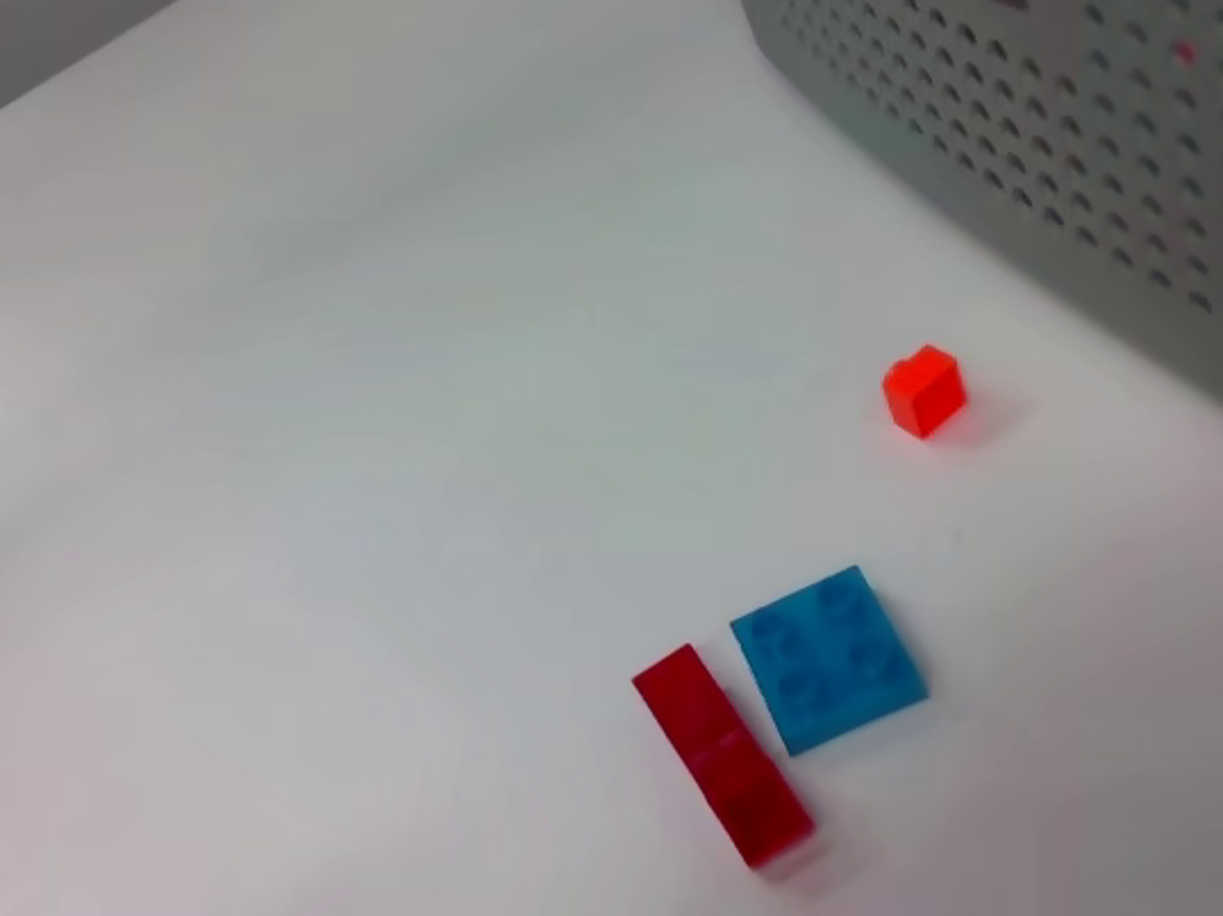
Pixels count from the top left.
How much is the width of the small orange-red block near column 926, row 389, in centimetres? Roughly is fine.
2 centimetres.

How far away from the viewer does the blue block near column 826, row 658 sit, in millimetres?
295 millimetres.

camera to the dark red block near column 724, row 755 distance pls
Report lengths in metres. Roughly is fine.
0.29 metres.

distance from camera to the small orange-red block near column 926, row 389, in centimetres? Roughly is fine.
33 centimetres.

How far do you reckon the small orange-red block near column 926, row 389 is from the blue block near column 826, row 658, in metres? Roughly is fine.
0.07 metres.

